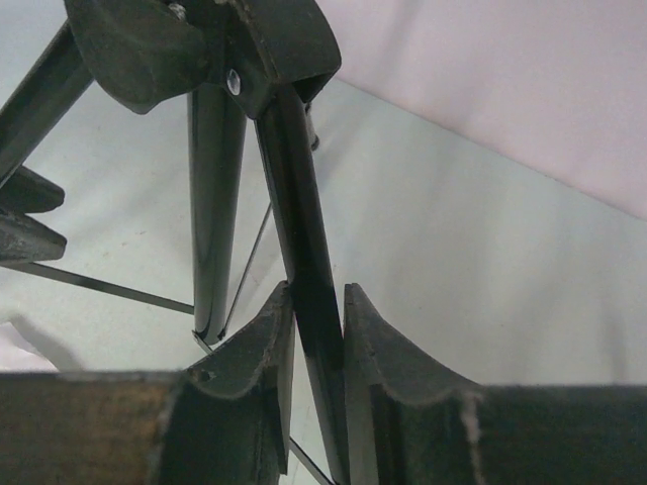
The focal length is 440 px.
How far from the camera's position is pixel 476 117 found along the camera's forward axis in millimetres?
475

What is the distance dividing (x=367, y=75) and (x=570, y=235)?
0.909ft

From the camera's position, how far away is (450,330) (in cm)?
36.0

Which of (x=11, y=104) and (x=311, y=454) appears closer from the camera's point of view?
(x=11, y=104)

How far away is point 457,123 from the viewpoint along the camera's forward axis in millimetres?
488

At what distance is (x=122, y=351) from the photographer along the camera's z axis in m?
0.29

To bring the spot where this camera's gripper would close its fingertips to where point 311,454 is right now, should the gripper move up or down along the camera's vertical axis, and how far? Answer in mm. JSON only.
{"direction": "down", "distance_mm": 123}

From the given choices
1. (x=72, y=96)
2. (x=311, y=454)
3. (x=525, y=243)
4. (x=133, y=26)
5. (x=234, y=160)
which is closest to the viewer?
(x=133, y=26)

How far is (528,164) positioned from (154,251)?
407 mm

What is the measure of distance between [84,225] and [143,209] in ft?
0.15

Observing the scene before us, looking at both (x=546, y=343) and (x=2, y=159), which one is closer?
(x=2, y=159)

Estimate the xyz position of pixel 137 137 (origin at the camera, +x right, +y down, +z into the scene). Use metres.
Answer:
(-0.169, -0.095, 0.396)

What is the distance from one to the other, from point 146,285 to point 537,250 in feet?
1.18

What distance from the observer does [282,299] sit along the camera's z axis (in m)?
0.12

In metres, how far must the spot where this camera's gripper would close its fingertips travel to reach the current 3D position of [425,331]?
0.23

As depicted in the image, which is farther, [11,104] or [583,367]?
[583,367]

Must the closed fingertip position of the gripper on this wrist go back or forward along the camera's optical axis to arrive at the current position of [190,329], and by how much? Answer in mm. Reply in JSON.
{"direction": "forward", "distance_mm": 162}

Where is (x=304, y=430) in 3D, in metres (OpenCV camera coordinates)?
(-0.013, 0.127, 0.294)

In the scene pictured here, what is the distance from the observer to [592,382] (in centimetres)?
36.3

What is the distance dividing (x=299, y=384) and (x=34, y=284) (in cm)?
20.0

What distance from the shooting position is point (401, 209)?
1.372 ft

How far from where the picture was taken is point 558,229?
1.477 feet

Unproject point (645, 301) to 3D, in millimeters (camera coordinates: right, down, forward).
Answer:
(317, 58, 424)

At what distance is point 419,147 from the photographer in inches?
18.51

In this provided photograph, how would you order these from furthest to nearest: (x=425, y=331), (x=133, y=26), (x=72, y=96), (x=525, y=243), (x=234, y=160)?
(x=525, y=243), (x=425, y=331), (x=234, y=160), (x=72, y=96), (x=133, y=26)

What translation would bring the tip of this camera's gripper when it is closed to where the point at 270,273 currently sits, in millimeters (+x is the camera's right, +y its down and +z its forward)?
(-41, 8, 202)

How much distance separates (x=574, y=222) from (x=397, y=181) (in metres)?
0.20
